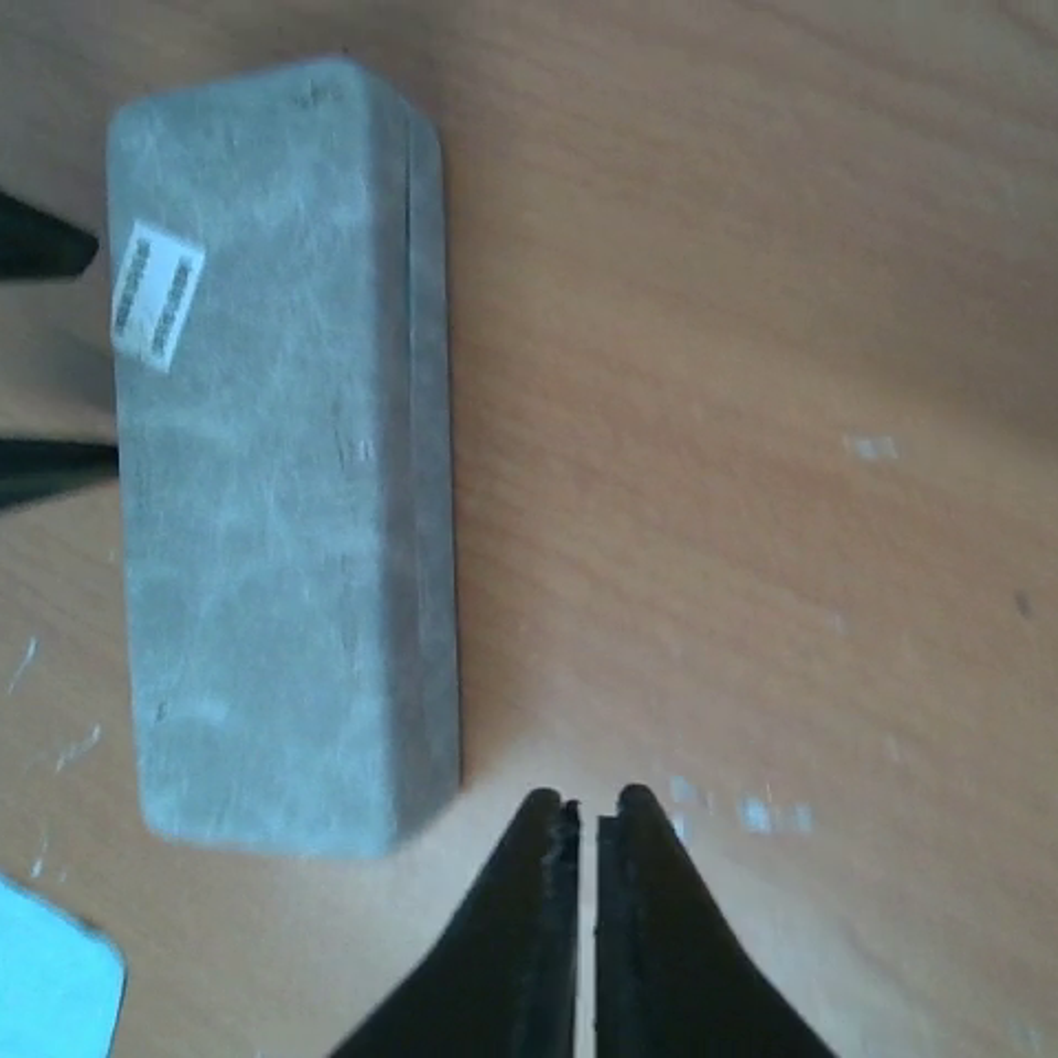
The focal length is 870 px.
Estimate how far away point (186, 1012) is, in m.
0.232
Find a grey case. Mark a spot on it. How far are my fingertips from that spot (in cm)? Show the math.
Where the fingertips would meet: at (590, 818), depth ≈ 9.6 cm
Grey case: at (285, 397), depth ≈ 17.1 cm
Forward = object depth − fingertip depth = 17.1 − 9.6 = 7.5 cm
Right of the fingertips ≈ -5.9 cm
Down from the fingertips ≈ -5.8 cm
Straight-line distance = √(forward² + right² + down²) = √(7.5² + (-5.9)² + (-5.8)²) = 11.2 cm
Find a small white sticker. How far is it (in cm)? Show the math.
Position in the image: (159, 276)
Edges: (131, 356), (171, 237)
Apparent size = √((171 − 131)² + (356 − 237)²) = 126 px
Physical size ≈ 2.6 cm
Depth = focal length × physical size ÷ apparent size = 870 × 2.6 ÷ 126 = 18.0 cm
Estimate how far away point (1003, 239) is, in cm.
16.1
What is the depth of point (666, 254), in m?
0.181
